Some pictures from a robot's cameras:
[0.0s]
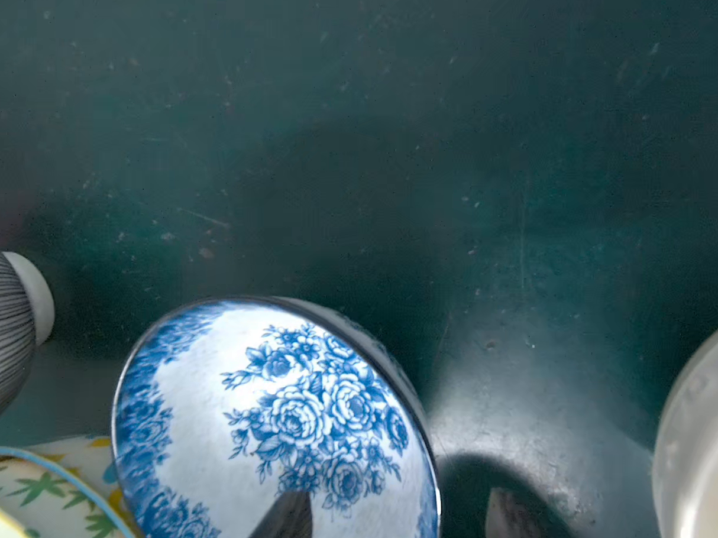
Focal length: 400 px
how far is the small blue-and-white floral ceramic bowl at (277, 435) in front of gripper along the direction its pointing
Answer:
2.6 in.
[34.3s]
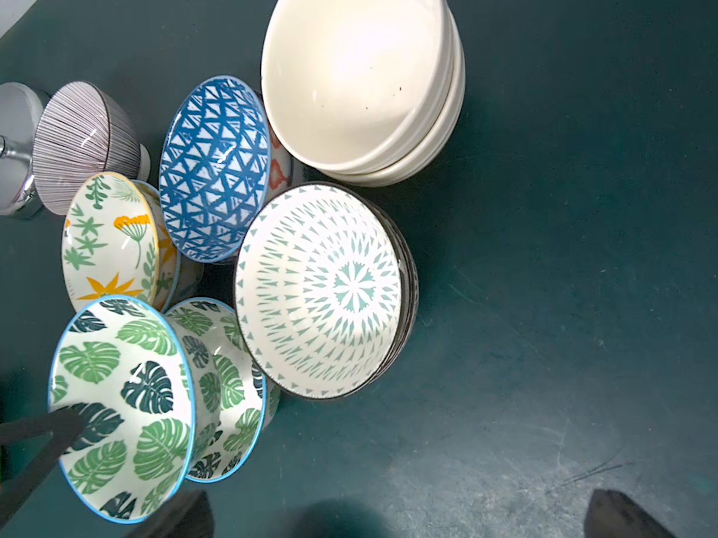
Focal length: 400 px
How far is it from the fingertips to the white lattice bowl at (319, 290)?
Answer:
Something like 8.0 in.
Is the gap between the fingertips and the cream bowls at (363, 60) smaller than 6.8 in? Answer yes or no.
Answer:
No.
